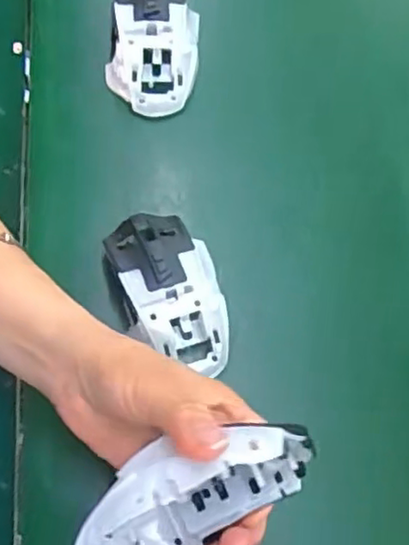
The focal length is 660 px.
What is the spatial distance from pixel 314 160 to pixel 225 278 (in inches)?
4.42

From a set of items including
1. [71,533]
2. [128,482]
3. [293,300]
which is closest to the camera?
[128,482]

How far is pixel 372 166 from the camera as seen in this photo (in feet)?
1.628

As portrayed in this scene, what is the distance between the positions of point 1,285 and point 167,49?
224 mm

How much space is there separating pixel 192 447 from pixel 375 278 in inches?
9.61

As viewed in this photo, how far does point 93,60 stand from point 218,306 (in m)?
0.216

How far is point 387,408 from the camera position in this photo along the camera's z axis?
1.427ft

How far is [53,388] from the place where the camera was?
0.342 metres

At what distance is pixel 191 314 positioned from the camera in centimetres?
40.6

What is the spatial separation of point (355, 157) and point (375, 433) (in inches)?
7.85

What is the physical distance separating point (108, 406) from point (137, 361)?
26 millimetres

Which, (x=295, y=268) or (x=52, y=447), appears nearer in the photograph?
(x=52, y=447)

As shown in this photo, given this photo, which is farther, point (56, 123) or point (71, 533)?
point (56, 123)

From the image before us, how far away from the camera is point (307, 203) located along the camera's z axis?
19.23 inches

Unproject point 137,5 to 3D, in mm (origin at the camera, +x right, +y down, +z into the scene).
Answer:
(-49, -190, 482)

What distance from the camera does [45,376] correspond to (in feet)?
1.134

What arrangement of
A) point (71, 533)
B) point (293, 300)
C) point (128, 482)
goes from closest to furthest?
point (128, 482)
point (71, 533)
point (293, 300)

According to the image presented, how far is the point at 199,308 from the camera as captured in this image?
16.04 inches

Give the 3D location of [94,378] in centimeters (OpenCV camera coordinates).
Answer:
(-5.4, 5.2, 31.8)

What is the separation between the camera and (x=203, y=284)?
1.353 feet

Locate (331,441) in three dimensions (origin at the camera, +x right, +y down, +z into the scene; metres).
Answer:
(0.080, 0.109, 0.425)

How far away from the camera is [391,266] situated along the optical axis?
0.471 meters

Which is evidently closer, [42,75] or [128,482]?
[128,482]
